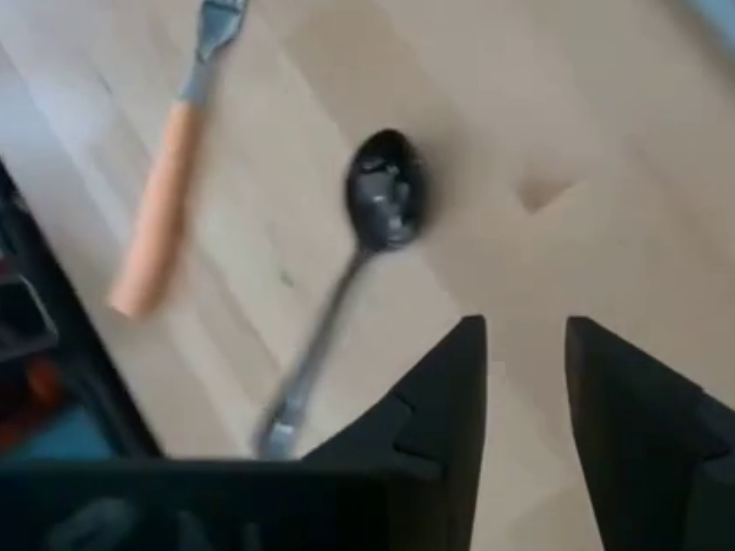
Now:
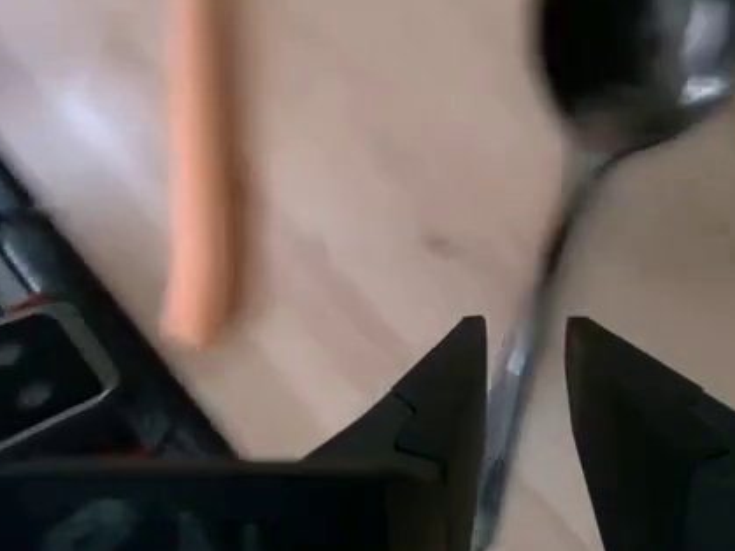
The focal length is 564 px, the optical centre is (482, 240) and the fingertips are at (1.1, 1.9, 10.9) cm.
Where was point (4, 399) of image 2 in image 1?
out of view
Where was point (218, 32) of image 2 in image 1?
[188, 141]
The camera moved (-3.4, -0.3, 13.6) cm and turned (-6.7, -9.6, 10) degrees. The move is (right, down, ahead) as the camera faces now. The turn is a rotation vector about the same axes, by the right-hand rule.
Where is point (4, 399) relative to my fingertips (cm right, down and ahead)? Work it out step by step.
In image 1: out of view, so can't triangulate
Depth ≈ 18.5 cm
Right of the camera ≈ -15.9 cm
Down from the camera ≈ 5.3 cm
Offset = (right, down, depth) - fingertips = (-15.9, 5.3, 18.5) - (1.1, 1.9, 10.9) = (-17.0, 3.4, 7.6) cm
Between the fingers? no
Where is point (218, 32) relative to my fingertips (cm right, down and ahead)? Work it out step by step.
In image 1: (188, 141)
Lens distortion: small
Without the rotation = (188, 141) rotated by (6.7, 9.6, -10) degrees = (277, 124)
Parallax in y = 124 - 32 = 92 px
Pixels from centre = 124 - 240 = -116 px
Depth = (focal length · move down - pixels from centre · move ahead) / parallax = (564 · (-0.3) - (-116) · 13.6) / 92 = (-169.2 - (-1577.6)) / 92 = 1408.4 / 92 = 15.3 cm
Right of the camera = (x - centre x) · depth / focal length = (218 - 482) · 15.3 / 564 = -7.2 cm
Down from the camera = (y - centre y) · depth / focal length = (32 - 240) · 15.3 / 564 = -5.6 cm
Offset = (right, down, depth) - fingertips = (-7.2, -5.6, 15.3) - (1.1, 1.9, 10.9) = (-8.3, -7.5, 4.4) cm
Between the fingers? no
